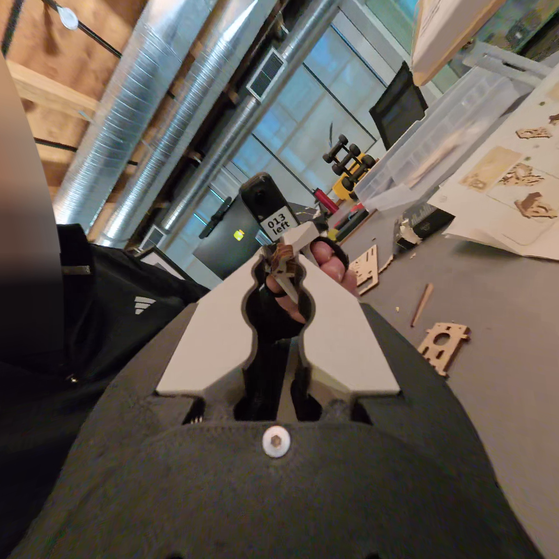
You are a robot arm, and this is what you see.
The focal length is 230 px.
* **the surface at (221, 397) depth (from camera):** 0.065 m
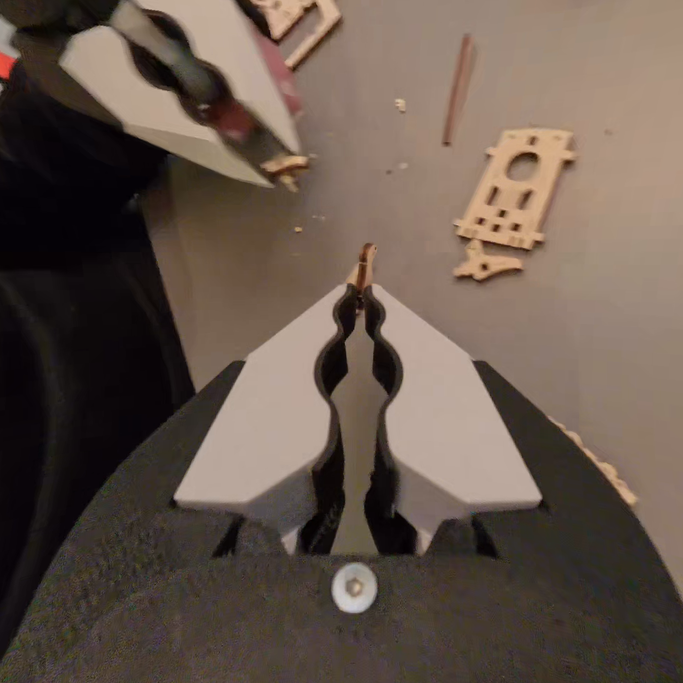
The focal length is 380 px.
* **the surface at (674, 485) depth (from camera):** 0.108 m
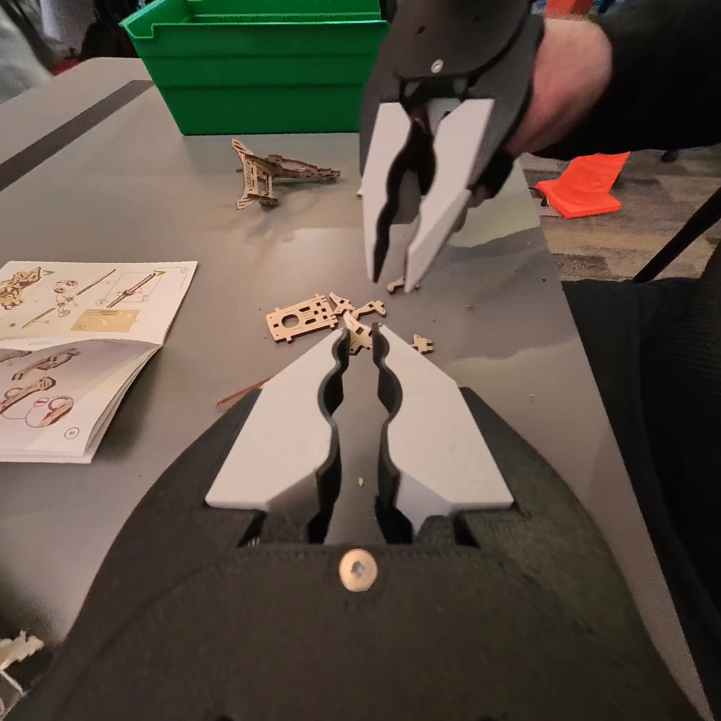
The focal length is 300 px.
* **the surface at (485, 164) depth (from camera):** 0.154 m
